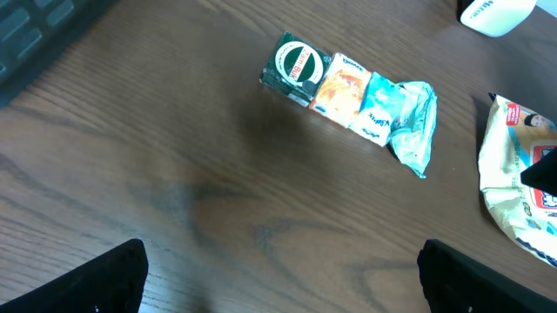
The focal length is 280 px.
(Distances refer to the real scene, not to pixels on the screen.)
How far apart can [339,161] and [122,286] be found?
0.867 ft

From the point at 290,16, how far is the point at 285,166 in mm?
192

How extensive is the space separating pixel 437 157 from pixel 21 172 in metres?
0.438

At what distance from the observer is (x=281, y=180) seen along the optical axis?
29.5 cm

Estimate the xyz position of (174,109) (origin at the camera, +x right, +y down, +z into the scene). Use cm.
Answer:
(-10.5, -4.7, 28.0)

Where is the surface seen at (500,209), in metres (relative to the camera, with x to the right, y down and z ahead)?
(0.276, 0.066, 0.350)

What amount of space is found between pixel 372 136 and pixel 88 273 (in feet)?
0.983

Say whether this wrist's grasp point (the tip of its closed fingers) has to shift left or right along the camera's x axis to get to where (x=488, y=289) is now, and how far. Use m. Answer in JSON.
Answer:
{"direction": "right", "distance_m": 0.049}

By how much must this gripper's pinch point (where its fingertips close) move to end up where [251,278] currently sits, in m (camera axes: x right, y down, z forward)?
(-0.026, 0.080, 0.168)

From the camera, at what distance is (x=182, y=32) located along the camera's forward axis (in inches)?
11.90

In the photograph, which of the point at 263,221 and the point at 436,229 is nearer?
the point at 263,221

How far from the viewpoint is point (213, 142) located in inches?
11.14

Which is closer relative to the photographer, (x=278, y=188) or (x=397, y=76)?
(x=278, y=188)

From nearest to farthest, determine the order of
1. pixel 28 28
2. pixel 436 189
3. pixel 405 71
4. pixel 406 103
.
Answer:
pixel 28 28
pixel 406 103
pixel 436 189
pixel 405 71

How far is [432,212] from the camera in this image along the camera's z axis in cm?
33.9

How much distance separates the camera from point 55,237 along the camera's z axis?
228 mm

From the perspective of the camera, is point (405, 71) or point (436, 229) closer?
point (436, 229)

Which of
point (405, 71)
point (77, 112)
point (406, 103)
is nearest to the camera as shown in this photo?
point (77, 112)

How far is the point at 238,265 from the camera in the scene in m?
0.263

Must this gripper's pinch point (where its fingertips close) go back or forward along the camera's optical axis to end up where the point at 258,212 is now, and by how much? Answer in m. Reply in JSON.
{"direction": "forward", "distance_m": 0.185}

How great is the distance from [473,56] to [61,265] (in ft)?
1.874

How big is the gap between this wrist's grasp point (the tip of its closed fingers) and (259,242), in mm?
186

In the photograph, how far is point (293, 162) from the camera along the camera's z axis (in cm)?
30.4

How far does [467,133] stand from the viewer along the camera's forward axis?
0.389m

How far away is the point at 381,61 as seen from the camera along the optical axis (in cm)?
37.5

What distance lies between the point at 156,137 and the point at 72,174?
75 millimetres

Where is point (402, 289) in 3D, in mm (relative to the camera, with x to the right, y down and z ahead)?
(132, 143, 304)
